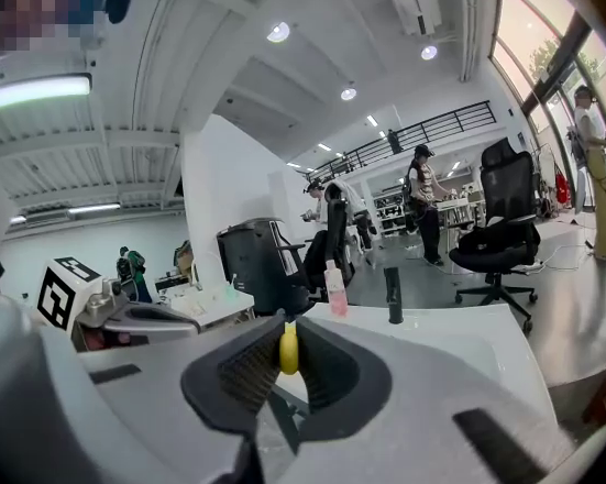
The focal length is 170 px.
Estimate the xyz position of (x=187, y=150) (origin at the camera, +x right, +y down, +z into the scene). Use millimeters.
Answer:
(-1309, -1040, 1464)

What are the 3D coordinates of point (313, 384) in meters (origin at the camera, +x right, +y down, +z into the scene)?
(0.007, 0.084, 0.081)

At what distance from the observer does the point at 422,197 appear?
71.32 inches

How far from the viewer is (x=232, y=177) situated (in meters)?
2.615

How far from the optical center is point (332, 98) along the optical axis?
15.206ft

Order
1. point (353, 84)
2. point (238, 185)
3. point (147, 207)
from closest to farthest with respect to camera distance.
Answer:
point (238, 185), point (147, 207), point (353, 84)

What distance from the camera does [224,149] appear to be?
258.1 centimetres

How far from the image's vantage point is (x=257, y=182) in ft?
10.122

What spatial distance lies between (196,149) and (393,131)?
19.194 ft

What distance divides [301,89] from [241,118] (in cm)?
227.0

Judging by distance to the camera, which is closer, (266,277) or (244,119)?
(266,277)

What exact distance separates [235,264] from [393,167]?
5410mm

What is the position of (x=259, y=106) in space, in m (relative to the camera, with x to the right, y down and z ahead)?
(-1.401, -4.459, 4.314)

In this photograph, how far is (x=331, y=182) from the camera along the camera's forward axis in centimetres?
124.9

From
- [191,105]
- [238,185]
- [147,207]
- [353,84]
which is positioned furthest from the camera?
[353,84]

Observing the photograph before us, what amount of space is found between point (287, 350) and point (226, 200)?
2723 mm

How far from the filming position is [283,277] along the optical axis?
1.676 meters

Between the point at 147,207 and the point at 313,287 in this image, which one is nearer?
the point at 313,287

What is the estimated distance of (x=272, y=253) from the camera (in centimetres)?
162.7

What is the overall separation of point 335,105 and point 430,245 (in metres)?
5.666

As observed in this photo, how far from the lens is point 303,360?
95mm

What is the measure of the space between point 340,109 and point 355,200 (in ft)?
18.856

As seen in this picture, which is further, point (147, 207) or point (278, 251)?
point (147, 207)
